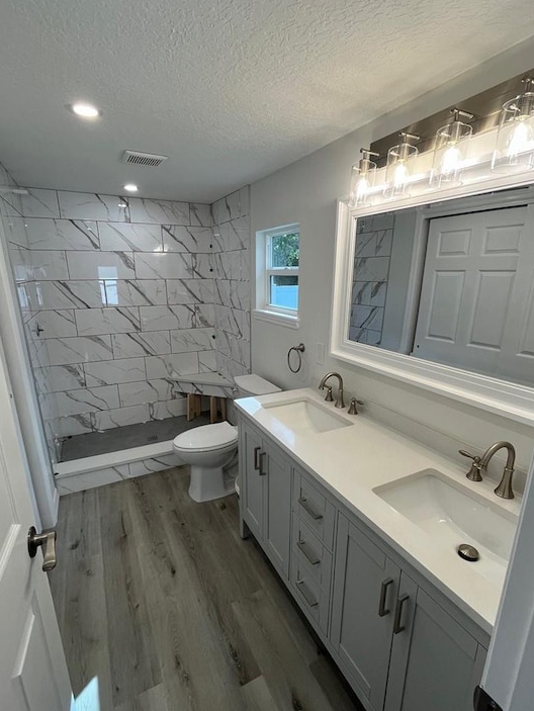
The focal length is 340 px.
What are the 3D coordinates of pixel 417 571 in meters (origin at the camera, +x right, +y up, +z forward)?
(0.40, -0.58, 0.89)

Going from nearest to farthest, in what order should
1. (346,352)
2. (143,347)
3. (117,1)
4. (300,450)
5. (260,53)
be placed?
(117,1), (260,53), (300,450), (346,352), (143,347)

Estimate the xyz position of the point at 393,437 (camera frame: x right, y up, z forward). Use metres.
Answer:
(0.57, -0.37, 1.51)

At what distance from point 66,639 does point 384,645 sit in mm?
1434

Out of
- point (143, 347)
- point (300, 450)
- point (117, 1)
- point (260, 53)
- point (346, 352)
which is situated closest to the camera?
point (117, 1)

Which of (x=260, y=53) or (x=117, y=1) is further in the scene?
(x=260, y=53)

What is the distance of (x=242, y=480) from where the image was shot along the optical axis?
6.72ft

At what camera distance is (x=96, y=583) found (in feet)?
5.95

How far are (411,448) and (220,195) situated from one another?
8.81ft

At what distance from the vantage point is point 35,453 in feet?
6.78

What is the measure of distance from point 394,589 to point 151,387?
306cm

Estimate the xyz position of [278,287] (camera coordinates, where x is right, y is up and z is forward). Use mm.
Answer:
(92, 514, 2663)

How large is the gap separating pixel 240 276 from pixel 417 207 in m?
1.81

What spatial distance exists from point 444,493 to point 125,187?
10.0 feet

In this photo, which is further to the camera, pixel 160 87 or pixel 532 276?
pixel 160 87

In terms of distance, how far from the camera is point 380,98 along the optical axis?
139 cm

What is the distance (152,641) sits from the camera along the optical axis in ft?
4.93

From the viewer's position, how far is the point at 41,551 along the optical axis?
36.0 inches

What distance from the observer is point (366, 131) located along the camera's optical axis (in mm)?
1617

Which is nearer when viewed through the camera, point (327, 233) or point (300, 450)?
point (300, 450)

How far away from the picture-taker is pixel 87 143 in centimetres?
185

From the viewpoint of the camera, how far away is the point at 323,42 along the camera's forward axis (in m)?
1.06

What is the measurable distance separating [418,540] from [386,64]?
59.0 inches
